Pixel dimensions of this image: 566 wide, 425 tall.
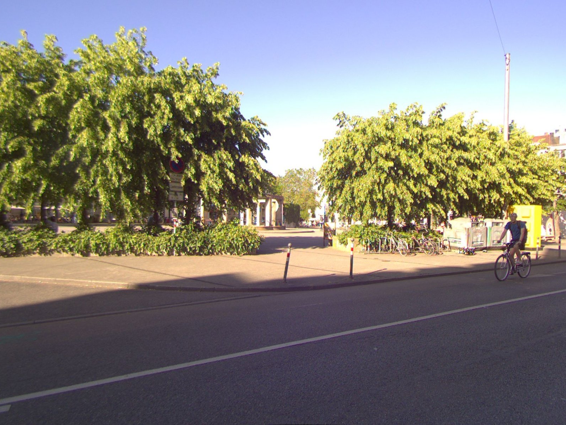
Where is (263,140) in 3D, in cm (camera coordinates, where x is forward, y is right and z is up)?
(1508, -83, 295)

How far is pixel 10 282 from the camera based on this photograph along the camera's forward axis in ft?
27.9

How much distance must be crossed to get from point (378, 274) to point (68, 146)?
11.2 meters

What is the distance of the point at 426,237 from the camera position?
1548 cm

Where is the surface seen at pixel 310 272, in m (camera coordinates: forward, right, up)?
(10.04, 0.82, -1.67)

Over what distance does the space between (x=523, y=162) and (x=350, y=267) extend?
656 inches

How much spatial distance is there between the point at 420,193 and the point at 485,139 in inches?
202

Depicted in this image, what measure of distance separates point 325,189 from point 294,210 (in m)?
57.1

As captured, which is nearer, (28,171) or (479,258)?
(28,171)

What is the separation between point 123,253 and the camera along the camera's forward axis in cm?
1341

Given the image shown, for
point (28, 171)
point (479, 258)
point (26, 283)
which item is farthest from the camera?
point (479, 258)

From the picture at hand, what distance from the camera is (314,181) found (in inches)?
700

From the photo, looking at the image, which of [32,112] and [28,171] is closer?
[28,171]

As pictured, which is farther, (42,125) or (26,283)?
(42,125)

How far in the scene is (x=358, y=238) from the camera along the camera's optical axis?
1583 cm

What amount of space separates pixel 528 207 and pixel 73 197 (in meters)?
21.8

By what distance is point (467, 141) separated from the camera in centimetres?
1766

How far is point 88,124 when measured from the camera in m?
11.9

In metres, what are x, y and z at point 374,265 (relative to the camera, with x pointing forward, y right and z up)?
(11.25, 3.00, -1.68)

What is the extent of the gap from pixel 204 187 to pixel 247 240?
9.00 ft

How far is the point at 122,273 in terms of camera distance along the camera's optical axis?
9.34m

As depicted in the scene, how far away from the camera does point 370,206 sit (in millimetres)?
16016

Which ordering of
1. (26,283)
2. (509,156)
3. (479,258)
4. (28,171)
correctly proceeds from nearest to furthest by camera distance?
(26,283), (28,171), (479,258), (509,156)
